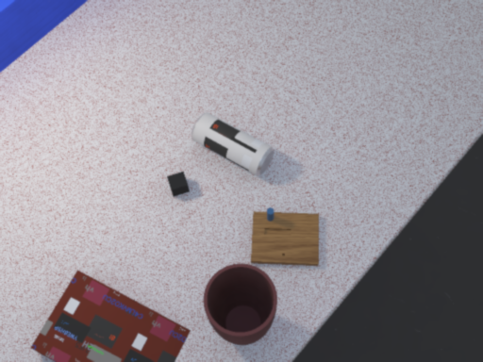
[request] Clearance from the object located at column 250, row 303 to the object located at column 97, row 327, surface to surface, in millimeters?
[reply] about 47 millimetres
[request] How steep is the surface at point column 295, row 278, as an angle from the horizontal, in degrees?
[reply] about 0 deg
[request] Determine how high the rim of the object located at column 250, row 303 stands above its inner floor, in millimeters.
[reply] about 135 millimetres
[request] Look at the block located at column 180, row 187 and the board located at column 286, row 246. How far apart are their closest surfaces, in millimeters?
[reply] about 112 millimetres
